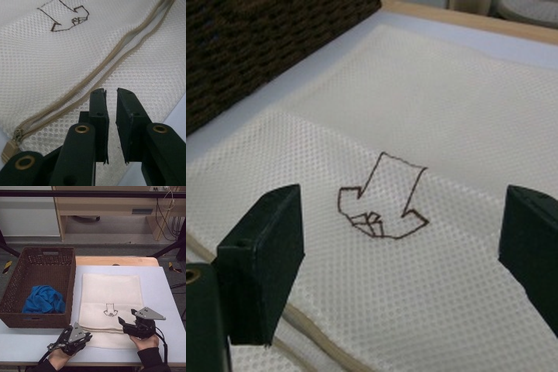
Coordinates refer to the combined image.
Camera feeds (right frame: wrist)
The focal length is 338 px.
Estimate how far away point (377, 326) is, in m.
0.163
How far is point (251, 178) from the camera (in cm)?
23.7
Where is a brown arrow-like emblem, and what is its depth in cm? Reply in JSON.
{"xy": [381, 205], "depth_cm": 21.4}
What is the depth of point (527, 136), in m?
0.253
